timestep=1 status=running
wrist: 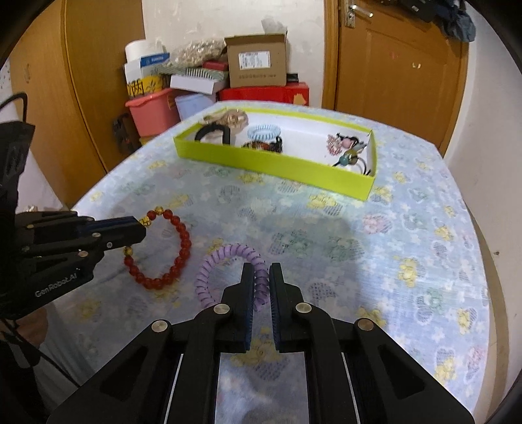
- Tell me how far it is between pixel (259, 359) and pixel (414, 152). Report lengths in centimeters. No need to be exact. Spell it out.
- Forty-one centimetres
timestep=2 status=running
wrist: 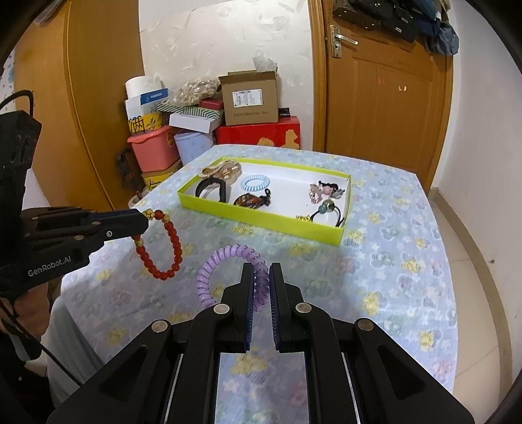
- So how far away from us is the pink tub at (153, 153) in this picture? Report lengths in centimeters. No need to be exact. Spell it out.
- Eighty-three centimetres
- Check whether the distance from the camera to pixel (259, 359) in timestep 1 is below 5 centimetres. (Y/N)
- N
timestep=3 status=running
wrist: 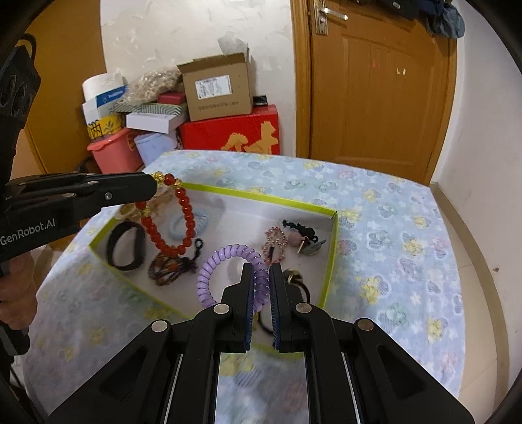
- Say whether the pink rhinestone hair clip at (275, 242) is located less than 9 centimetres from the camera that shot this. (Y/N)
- N
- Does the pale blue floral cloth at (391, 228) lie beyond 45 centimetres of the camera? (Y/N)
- N
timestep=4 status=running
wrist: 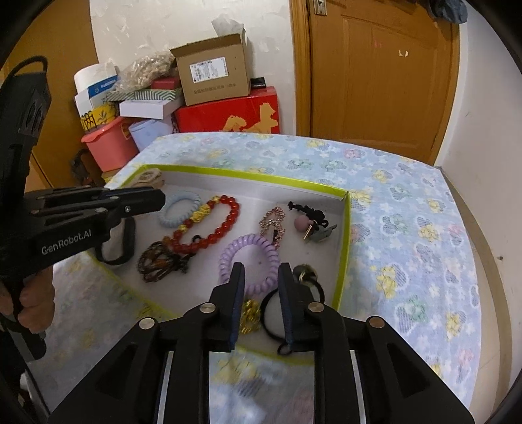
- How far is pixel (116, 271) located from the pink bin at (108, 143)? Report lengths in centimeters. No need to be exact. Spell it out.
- Seventy-two centimetres
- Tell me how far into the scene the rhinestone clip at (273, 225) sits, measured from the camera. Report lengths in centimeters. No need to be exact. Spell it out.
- Nineteen centimetres
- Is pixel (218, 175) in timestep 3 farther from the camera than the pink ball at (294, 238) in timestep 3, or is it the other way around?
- Pixel (218, 175) in timestep 3
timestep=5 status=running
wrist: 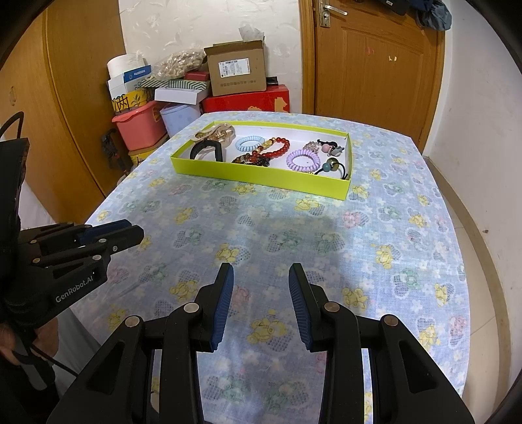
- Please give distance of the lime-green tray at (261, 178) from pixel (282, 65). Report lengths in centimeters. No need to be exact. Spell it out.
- Eighty-eight centimetres
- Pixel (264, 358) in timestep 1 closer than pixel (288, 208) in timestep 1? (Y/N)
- Y
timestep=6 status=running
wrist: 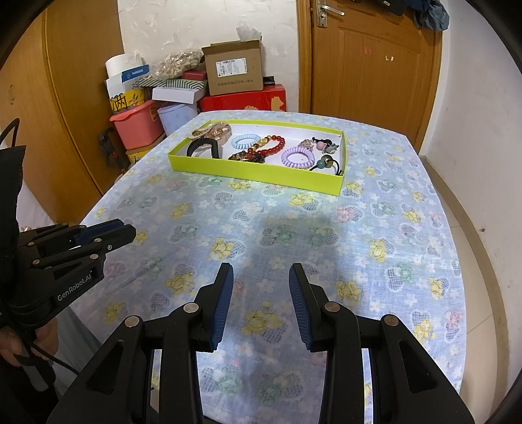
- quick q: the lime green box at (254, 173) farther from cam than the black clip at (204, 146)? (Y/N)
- N
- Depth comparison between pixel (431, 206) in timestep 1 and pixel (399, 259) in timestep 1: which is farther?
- Pixel (431, 206) in timestep 1
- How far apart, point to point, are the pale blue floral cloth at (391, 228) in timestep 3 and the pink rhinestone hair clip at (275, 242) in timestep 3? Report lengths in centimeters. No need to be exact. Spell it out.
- Fifteen centimetres
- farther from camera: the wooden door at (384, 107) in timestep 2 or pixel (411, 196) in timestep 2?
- The wooden door at (384, 107) in timestep 2
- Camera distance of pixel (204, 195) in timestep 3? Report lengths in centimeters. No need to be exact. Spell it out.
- Twenty-six centimetres
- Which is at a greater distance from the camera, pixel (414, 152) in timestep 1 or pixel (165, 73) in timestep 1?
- Pixel (165, 73) in timestep 1
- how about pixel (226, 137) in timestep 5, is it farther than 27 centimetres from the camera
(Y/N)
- Y
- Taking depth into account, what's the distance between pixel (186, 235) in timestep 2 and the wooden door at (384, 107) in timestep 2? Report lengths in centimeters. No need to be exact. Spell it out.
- One hundred ten centimetres
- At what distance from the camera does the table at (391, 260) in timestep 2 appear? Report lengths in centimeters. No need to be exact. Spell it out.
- Twenty-two centimetres
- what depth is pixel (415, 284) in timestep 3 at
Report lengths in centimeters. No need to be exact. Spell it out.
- Sixteen centimetres
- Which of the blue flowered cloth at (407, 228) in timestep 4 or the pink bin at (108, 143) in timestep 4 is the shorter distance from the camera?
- The blue flowered cloth
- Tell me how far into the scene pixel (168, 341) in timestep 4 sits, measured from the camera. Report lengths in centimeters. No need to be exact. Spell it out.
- Six centimetres
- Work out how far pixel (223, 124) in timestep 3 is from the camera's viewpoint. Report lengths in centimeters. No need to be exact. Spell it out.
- Seventy centimetres
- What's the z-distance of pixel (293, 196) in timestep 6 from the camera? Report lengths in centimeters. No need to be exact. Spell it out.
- Twenty-five centimetres
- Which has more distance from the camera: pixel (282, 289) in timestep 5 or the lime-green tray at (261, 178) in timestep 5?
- The lime-green tray at (261, 178) in timestep 5
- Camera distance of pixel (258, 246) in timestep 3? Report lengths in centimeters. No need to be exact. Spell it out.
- Twenty-one centimetres
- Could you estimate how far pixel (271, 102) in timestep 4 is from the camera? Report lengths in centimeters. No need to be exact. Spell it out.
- Sixty-four centimetres
